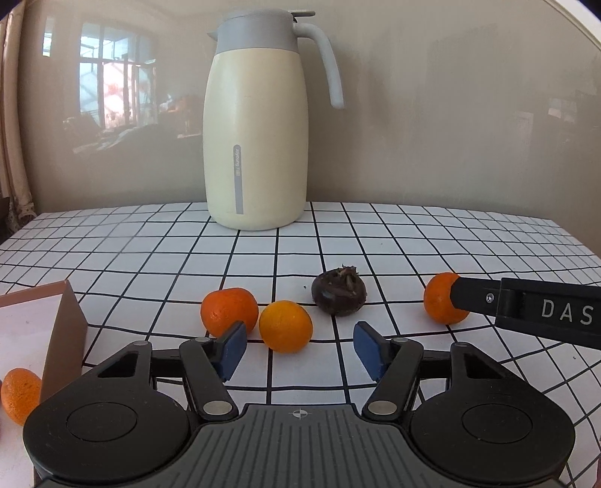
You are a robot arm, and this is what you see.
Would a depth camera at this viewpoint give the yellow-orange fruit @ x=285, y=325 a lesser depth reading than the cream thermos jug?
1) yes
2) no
1
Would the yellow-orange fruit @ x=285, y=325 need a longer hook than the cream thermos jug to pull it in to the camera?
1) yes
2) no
2
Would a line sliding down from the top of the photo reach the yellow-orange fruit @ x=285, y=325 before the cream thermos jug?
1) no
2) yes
1
